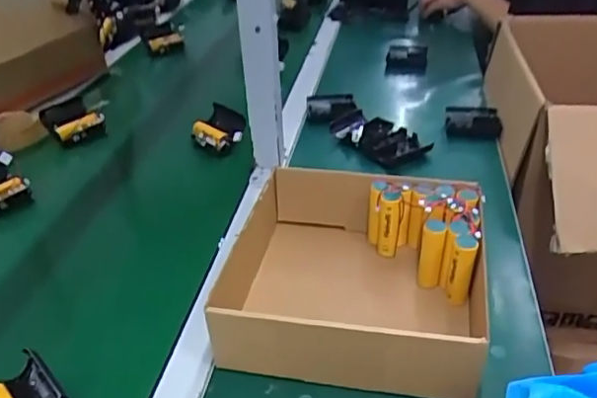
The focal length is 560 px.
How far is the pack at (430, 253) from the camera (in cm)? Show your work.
Endpoints: (436, 218), (426, 288)
True size ~ 7.0 cm
Size in pixels = sqrt((436 - 426)**2 + (288 - 218)**2) = 71 px
Distance from the camera = focal length * true size / size in pixels = 560 * 7.0 / 71 = 55.2 cm
